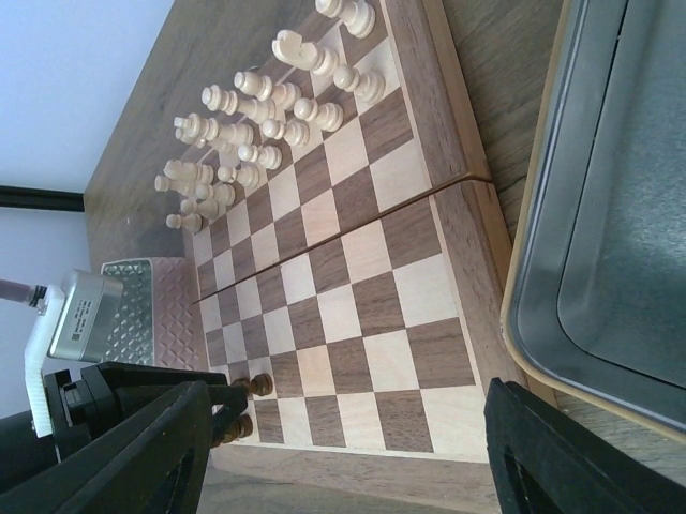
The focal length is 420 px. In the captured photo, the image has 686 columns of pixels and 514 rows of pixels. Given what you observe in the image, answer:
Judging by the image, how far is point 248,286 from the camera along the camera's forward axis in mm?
312

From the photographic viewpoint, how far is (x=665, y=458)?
0.504 ft

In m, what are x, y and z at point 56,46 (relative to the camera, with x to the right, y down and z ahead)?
(-0.365, -0.270, 0.530)

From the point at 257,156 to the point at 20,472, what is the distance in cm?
20.7

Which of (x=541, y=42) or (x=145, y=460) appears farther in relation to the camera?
(x=541, y=42)

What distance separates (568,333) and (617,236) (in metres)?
0.043

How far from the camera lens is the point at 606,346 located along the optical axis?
0.163 m

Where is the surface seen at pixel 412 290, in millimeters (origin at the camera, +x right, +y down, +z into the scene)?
(35, 17, 205)

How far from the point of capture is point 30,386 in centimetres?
19.4

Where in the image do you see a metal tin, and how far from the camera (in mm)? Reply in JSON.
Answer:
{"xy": [628, 215], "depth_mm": 158}

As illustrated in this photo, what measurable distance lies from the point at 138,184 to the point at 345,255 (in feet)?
1.428

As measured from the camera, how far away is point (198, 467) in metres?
0.088

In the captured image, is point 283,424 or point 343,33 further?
point 283,424

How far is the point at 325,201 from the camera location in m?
0.251

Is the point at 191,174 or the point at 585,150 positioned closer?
the point at 585,150

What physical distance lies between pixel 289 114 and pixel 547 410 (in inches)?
9.87

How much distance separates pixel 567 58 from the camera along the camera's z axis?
128 mm

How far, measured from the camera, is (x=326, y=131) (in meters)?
0.247
